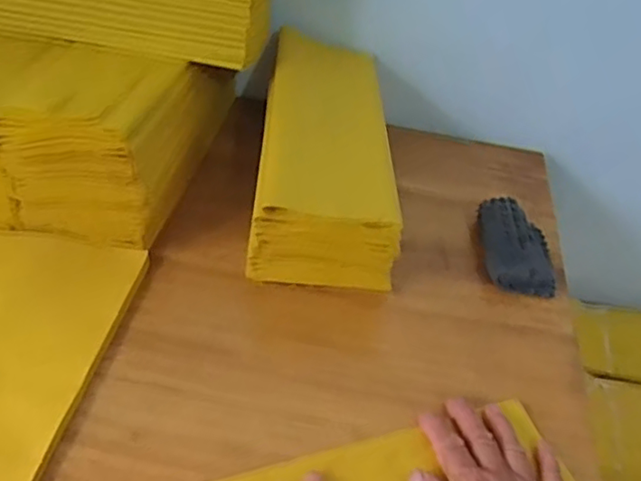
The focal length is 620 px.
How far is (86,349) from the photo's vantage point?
1.597 ft

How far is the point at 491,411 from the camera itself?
0.48 metres

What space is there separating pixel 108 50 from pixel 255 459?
17.00 inches

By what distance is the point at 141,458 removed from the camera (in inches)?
17.36

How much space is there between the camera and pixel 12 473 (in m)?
0.41

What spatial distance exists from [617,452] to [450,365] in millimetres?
306

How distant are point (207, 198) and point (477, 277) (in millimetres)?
286

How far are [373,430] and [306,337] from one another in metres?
0.10

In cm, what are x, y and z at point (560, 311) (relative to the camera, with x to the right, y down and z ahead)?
(22.3, 6.6, 58.4)

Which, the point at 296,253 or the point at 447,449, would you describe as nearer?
the point at 447,449

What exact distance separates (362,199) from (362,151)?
0.241 feet

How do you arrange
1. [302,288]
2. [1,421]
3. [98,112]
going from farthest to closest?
[302,288], [98,112], [1,421]

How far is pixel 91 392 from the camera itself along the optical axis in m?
0.47

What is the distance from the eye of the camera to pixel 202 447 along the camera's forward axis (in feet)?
1.49

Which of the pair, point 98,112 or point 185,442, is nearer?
point 185,442

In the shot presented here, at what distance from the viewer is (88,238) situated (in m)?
0.57

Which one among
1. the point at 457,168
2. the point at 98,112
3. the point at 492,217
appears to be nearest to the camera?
the point at 98,112

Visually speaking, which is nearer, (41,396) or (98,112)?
(41,396)

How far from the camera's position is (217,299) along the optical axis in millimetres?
554

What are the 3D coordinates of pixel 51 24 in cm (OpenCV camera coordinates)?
(-28.2, -22.7, 65.0)

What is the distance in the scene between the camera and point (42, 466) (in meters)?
0.42

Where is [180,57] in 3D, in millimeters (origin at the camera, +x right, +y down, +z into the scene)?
(-140, -183, 622)

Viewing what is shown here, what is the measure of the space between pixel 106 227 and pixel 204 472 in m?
0.24
